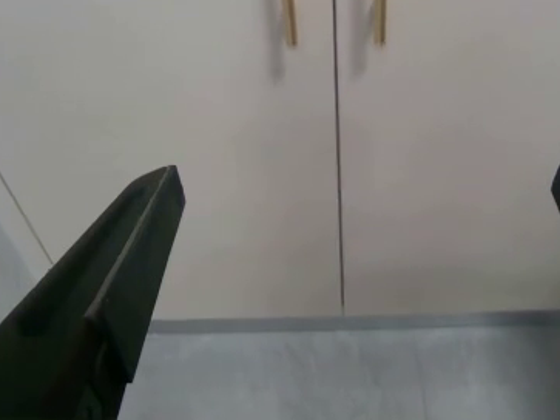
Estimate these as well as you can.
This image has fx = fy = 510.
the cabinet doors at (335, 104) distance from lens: 541 mm
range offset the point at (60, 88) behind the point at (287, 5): 100 mm
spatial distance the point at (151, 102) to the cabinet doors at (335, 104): 199 mm
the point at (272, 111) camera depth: 552 mm
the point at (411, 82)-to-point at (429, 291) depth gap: 227 mm
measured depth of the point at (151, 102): 554 mm
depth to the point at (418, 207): 631 mm
